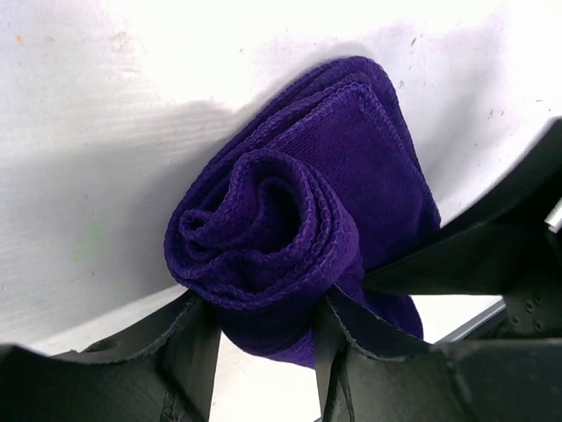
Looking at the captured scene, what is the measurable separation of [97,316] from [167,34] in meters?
0.108

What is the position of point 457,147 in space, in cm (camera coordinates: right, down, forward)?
(11.0, -4.3, 21.9)

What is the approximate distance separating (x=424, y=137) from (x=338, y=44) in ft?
0.285

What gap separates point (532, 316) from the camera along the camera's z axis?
0.166 m

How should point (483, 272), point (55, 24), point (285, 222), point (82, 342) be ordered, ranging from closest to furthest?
point (55, 24), point (285, 222), point (82, 342), point (483, 272)

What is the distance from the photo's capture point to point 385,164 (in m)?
0.153

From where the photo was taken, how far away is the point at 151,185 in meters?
0.122

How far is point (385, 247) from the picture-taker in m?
0.182

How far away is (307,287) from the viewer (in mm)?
103

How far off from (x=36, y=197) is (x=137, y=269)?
45mm

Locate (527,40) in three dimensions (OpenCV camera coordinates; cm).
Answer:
(14.6, -10.5, 20.5)

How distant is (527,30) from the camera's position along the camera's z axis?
0.199 metres

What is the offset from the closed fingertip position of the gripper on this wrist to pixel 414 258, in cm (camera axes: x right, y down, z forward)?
(7.3, -0.2, 2.4)

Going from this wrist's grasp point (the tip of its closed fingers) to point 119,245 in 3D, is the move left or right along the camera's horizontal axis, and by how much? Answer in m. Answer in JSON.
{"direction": "left", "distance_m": 0.054}

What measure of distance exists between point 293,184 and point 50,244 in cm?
8.3

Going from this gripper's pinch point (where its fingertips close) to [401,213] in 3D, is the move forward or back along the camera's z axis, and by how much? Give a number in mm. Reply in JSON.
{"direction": "forward", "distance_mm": 26}

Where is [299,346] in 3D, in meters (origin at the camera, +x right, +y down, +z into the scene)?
(0.005, 0.049, 0.126)

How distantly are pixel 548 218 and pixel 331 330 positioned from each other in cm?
13.1

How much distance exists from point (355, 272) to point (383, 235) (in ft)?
0.107

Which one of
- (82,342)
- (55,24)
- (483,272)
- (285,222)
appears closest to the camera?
(55,24)

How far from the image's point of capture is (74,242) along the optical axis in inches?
4.59

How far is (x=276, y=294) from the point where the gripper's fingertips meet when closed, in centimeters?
4.6

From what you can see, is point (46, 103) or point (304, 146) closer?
point (46, 103)

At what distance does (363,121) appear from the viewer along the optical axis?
0.440 ft

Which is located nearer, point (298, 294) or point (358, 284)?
point (298, 294)

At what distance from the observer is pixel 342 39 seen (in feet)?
0.444

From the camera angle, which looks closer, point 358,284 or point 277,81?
point 277,81
